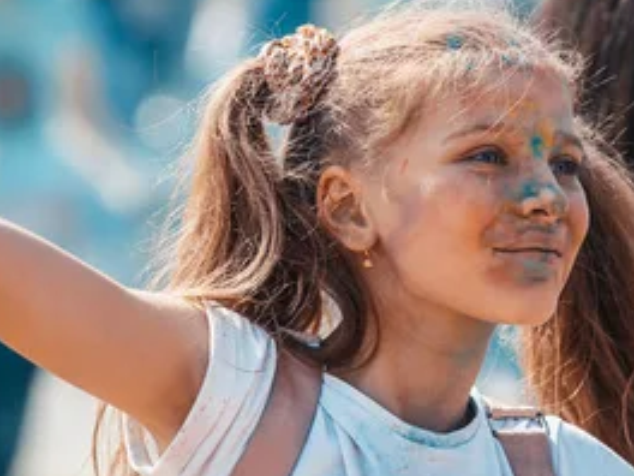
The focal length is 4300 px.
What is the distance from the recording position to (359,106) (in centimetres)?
438

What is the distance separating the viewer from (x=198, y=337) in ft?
13.5

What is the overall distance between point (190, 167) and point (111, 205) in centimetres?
694

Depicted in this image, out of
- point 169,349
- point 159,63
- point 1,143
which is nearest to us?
point 169,349

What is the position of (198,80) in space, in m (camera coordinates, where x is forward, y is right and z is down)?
(18.15, -0.50, -0.66)

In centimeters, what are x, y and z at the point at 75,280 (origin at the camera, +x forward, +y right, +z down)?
(388, -22, 4)

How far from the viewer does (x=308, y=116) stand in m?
4.45

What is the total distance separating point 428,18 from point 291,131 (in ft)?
0.61

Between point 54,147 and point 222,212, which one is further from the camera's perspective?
point 54,147

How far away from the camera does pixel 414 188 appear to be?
427cm

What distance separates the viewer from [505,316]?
164 inches

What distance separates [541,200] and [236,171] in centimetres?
40

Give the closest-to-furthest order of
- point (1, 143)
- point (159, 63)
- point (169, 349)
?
point (169, 349) → point (1, 143) → point (159, 63)

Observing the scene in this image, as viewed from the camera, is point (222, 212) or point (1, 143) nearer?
point (222, 212)

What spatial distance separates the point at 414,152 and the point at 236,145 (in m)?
0.23

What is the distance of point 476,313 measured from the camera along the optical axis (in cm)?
421

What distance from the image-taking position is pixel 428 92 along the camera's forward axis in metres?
4.31

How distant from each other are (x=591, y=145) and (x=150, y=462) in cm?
76

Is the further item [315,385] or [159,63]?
[159,63]

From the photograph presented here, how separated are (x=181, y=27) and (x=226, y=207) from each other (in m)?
16.2

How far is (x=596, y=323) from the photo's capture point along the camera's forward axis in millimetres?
4569

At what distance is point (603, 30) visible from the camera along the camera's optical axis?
16.8 ft

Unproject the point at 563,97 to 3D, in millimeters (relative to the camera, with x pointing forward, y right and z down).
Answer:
(4330, 248, -142)
